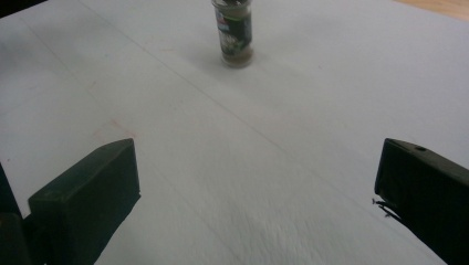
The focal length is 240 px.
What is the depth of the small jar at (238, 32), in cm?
26.2
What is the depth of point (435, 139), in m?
0.212
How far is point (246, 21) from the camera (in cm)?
24.5
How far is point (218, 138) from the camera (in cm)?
23.3
